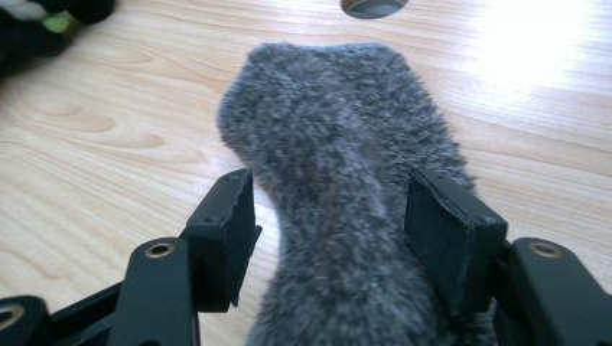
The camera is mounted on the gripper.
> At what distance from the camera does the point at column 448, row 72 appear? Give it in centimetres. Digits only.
18.1
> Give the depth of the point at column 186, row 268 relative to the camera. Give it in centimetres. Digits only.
6.1
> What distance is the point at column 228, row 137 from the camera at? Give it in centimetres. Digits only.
16.9
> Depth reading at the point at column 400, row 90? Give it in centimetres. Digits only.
16.4
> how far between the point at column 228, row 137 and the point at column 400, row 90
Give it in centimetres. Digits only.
9.5
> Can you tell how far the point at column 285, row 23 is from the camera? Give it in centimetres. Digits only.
23.7
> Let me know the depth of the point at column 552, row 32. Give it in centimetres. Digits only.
17.8
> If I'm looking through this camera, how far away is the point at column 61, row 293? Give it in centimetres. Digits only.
16.3
